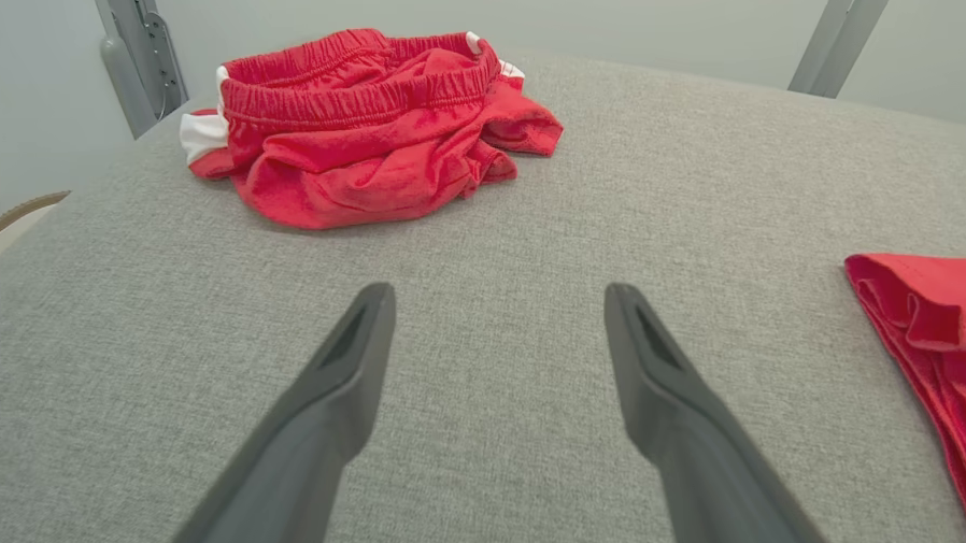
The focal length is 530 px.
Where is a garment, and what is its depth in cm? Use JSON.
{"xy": [370, 119], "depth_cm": 26.5}
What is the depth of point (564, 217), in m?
0.281
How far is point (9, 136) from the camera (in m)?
0.570
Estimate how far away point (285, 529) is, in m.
0.065
